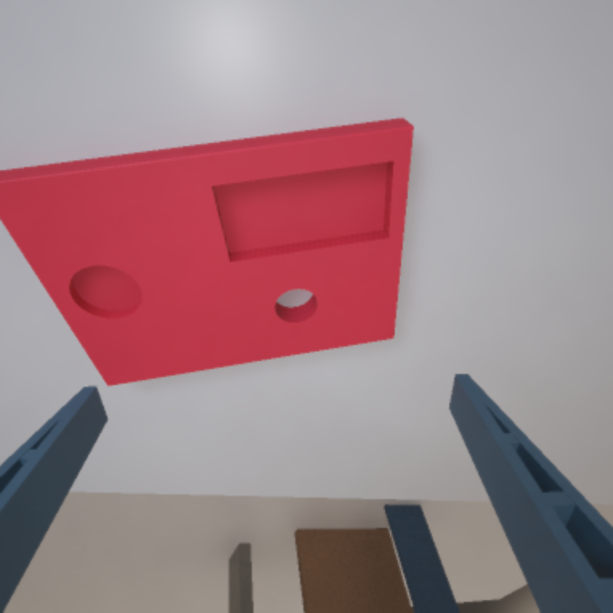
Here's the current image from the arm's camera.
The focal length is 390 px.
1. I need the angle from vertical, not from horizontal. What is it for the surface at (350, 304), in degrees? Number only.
90
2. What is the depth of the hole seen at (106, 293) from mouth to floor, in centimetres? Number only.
0.5
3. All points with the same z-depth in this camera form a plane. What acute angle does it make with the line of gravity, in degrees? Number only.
49
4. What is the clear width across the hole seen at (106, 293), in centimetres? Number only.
2.9
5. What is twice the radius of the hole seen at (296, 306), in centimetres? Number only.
2.1
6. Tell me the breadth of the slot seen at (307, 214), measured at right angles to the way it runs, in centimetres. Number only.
3.4
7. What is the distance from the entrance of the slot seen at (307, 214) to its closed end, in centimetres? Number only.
0.7
